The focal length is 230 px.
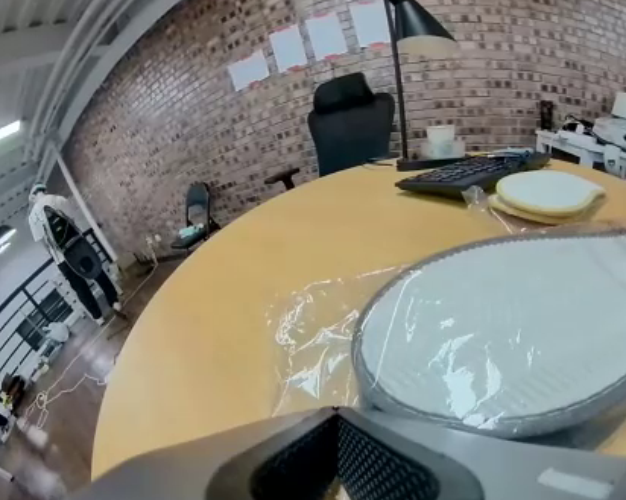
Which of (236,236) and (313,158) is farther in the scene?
(313,158)

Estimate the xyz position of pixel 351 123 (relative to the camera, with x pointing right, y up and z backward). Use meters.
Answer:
(0.203, 0.713, -1.243)

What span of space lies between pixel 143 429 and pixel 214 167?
2300 millimetres

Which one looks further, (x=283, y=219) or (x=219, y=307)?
(x=283, y=219)

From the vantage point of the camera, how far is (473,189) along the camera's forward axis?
236mm

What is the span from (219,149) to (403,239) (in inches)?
84.98

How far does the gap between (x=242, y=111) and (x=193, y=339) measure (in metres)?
2.01

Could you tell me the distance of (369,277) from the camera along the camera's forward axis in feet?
0.64

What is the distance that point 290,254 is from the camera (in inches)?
11.11

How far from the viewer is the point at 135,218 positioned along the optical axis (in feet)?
9.23

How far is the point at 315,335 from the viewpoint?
0.508 ft

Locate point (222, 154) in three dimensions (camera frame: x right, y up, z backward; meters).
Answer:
(-0.795, 0.864, -1.987)

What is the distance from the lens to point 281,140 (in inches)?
70.01

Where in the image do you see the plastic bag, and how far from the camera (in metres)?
[301, 342], 0.152 metres

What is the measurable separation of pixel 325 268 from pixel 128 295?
3.31 meters

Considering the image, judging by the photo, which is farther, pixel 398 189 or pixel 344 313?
pixel 398 189

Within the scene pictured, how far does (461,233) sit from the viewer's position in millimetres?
218

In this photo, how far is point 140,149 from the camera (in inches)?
87.20
